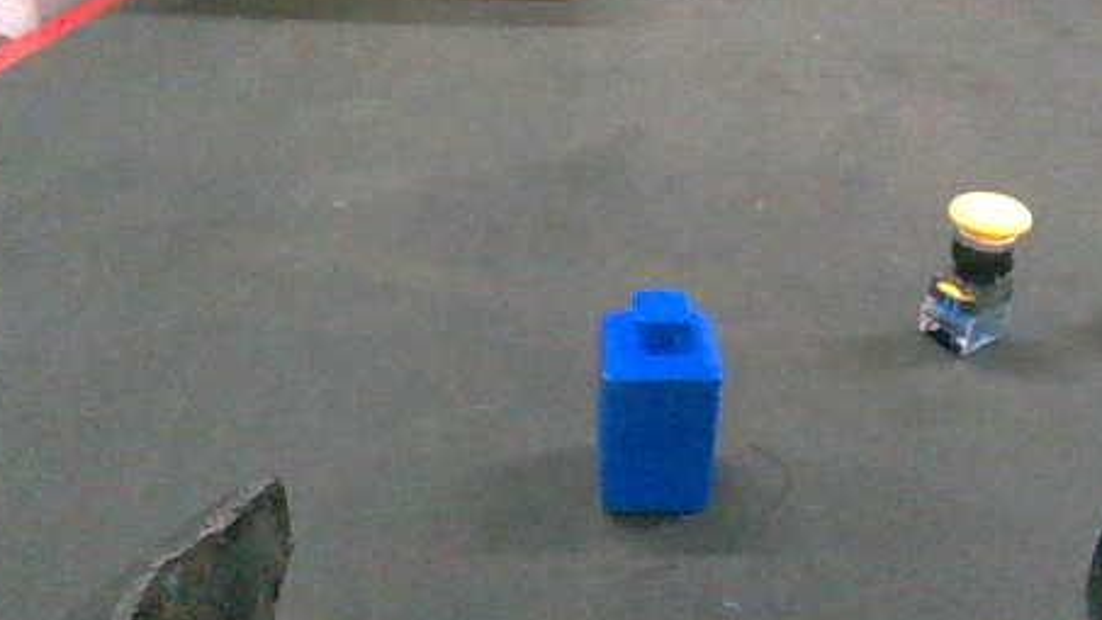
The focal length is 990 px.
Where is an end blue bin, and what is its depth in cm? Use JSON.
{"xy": [660, 395], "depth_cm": 37.6}
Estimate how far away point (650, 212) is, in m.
0.660
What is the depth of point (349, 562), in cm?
38.6
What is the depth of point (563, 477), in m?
0.429
